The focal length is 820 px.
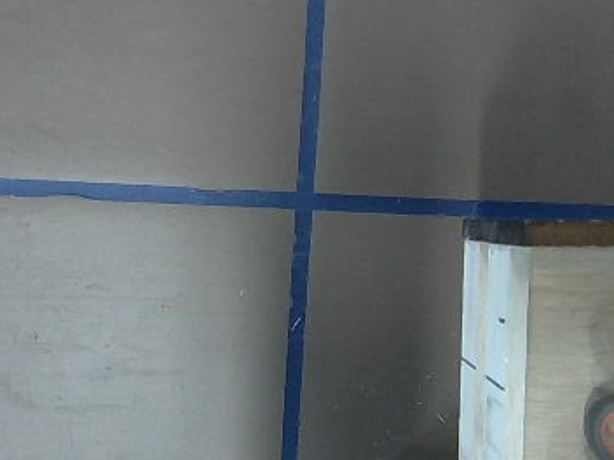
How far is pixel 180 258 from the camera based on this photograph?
461mm

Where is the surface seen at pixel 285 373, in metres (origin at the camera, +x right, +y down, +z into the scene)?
(-0.013, 0.085, 0.475)

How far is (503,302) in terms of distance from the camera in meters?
0.32

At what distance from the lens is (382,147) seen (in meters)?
0.46

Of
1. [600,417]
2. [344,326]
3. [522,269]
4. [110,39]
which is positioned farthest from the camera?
[344,326]

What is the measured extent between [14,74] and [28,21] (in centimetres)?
2.8

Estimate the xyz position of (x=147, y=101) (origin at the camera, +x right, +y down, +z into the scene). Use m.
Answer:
(-0.087, -0.070, 0.450)

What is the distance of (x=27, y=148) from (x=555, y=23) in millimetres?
298

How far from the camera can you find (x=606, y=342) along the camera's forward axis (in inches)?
14.36

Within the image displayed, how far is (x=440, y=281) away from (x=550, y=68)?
0.13m

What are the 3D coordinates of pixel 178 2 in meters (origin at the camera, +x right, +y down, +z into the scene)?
(-0.069, -0.121, 0.445)

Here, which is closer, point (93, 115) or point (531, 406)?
point (531, 406)

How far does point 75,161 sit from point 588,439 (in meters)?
0.30

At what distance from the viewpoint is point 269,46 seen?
1.481 feet

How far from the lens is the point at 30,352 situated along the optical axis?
1.512 ft

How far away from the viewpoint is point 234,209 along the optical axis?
0.46 metres

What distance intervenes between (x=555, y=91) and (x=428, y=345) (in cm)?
16.1

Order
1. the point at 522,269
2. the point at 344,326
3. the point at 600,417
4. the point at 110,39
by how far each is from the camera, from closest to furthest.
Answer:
the point at 522,269
the point at 600,417
the point at 110,39
the point at 344,326

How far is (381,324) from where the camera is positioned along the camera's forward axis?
476mm

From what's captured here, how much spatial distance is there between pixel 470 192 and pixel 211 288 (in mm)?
157

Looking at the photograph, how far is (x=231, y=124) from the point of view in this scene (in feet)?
1.49

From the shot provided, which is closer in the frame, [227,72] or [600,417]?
[600,417]

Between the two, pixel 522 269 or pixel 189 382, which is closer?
pixel 522 269
